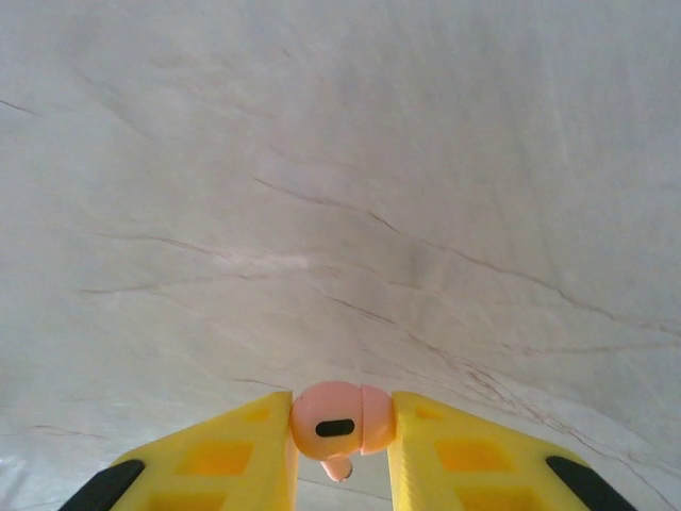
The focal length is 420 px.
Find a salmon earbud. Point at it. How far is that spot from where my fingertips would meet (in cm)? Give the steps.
Where the fingertips would meet: pixel (342, 414), depth ≈ 9.3 cm
Salmon earbud: pixel (342, 419), depth ≈ 8.0 cm
Forward = object depth − fingertip depth = 8.0 − 9.3 = -1.3 cm
Right of the fingertips ≈ 0.0 cm
Down from the fingertips ≈ -0.4 cm
Straight-line distance = √(forward² + right² + down²) = √((-1.3)² + 0.0² + (-0.4)²) = 1.4 cm
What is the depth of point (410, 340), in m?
0.102
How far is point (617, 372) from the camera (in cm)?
9.3
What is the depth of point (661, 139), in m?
0.073
